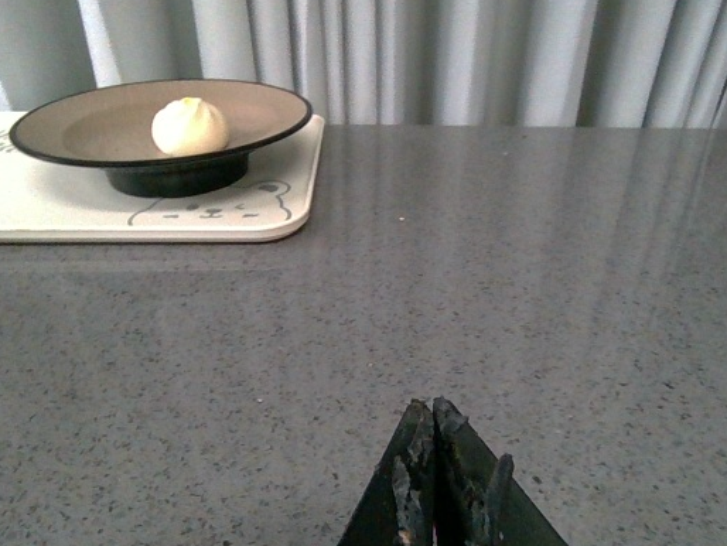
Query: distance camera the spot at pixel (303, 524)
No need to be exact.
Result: About 194 millimetres
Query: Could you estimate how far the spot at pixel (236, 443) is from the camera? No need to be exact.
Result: About 226 millimetres
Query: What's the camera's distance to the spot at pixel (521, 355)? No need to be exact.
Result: About 275 millimetres
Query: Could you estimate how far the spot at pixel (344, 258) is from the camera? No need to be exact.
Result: About 362 millimetres
